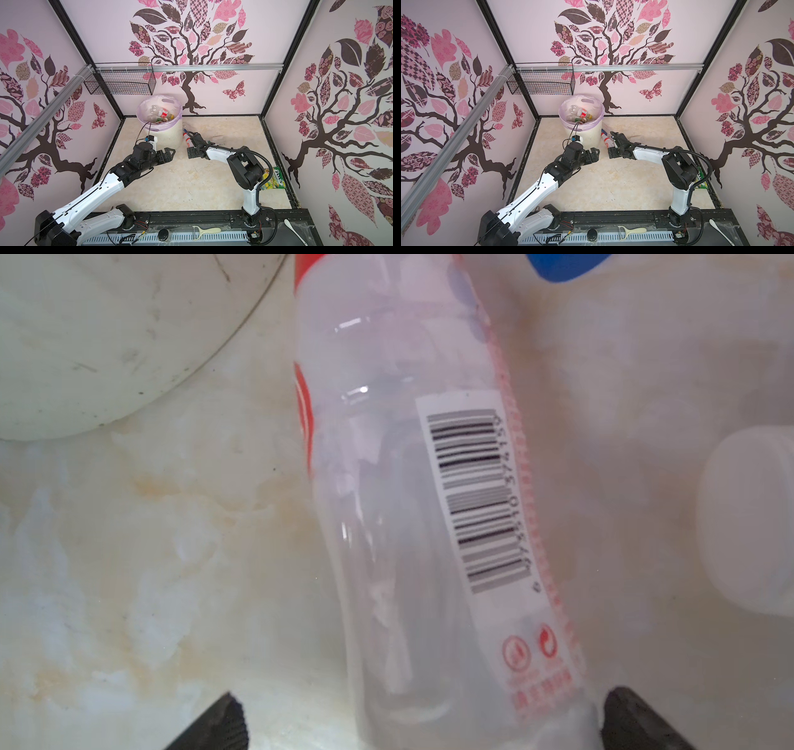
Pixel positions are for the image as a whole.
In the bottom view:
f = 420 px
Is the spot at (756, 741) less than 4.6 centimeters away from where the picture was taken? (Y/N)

N

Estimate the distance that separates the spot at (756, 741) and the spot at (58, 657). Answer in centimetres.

22 centimeters

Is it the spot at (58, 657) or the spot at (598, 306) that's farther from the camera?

The spot at (58, 657)

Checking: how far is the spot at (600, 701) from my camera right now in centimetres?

12 centimeters

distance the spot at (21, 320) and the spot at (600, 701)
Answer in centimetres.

18 centimeters

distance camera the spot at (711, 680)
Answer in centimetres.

12 centimeters

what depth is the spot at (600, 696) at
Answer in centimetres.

12 centimeters

